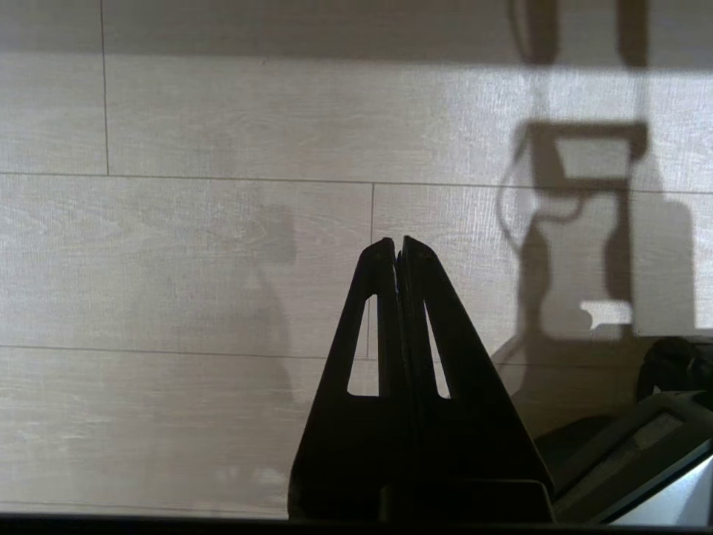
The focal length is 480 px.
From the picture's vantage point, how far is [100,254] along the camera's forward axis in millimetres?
534

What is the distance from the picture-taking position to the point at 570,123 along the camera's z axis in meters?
0.498

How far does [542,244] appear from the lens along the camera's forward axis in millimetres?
518

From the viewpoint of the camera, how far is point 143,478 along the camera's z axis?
22.63 inches

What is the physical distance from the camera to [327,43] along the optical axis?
49.3cm

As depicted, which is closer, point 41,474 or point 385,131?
point 385,131

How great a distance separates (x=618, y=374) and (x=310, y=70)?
468 mm

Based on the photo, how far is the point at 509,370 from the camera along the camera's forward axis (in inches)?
21.24

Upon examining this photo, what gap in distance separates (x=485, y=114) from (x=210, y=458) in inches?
19.43

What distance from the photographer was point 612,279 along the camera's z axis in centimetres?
52.2

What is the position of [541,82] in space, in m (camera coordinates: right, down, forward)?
(0.188, -0.188, 0.493)

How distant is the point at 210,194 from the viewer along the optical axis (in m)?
0.520

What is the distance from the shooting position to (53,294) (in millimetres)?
543

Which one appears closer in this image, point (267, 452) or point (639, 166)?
point (639, 166)

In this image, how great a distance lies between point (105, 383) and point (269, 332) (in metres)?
0.204

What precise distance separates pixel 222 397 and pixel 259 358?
0.066 metres

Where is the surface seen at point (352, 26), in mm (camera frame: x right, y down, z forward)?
(-4, -243, 490)

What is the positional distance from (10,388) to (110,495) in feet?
0.570

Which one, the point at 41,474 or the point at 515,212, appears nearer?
the point at 515,212

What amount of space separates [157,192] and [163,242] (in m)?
0.054

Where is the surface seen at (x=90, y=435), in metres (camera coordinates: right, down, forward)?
(-0.316, 0.200, 0.569)
